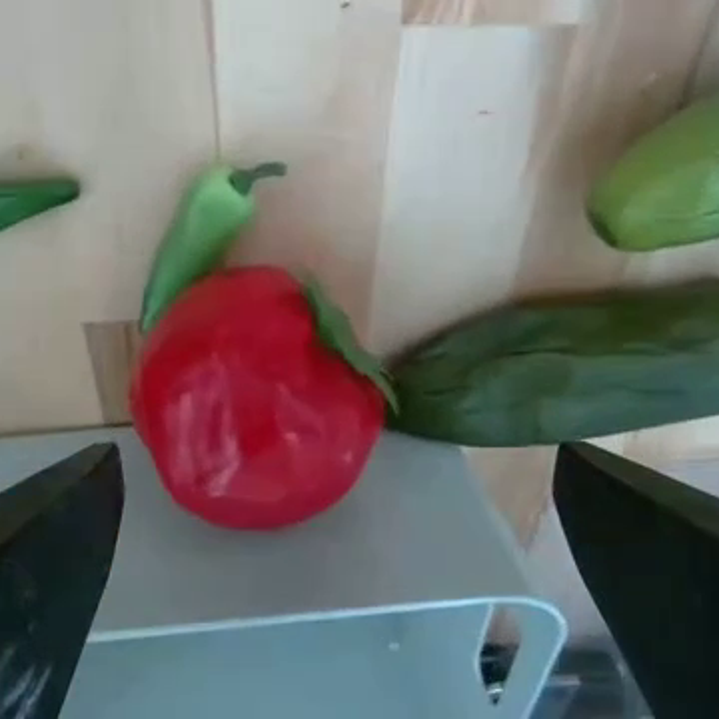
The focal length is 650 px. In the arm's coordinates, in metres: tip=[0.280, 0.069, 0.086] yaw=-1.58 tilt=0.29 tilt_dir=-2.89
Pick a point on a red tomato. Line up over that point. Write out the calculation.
Red tomato: at (256, 410)
Where the gripper would land: (309, 309)
Error right in the image ~ -0.014 m
Error up in the image ~ -0.015 m
Image right, in the arm's axes = (cos(yaw), sin(yaw)) = (cos(-1.58), sin(-1.58)) = (-0.009, -1.000)
Image up, in the arm's axes = (-sin(yaw), cos(yaw)) = (1.000, -0.009)
Move = error right * image right + error up * image up = -0.014 * (-0.009, -1.000) + (-0.015) * (1.000, -0.009) = (-0.015, 0.014) m
Target = tip + move = (0.280, 0.069) + (-0.015, 0.014) = (0.265, 0.083) m
Length of the move = sqrt((-0.015)**2 + 0.014**2) = 0.021 m
Lined up to begin with (within 0.02 m)? 0.021 >= 0.02, so no
